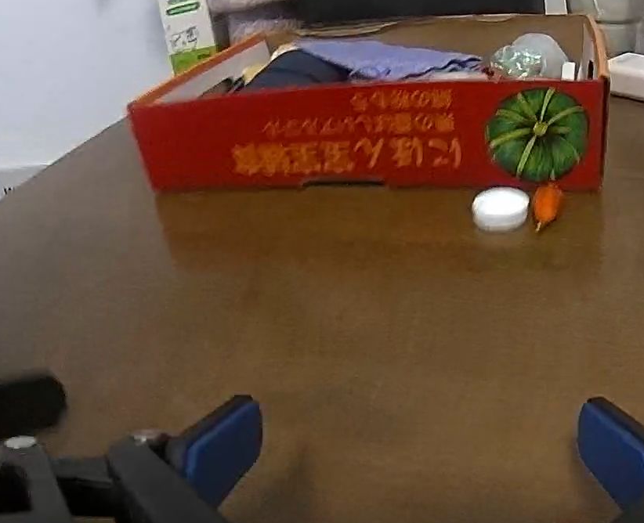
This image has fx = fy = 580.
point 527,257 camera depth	273 millimetres
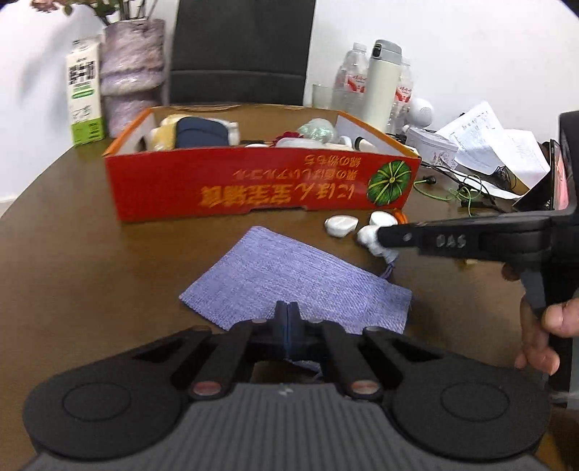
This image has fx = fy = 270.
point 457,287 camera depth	214 millimetres
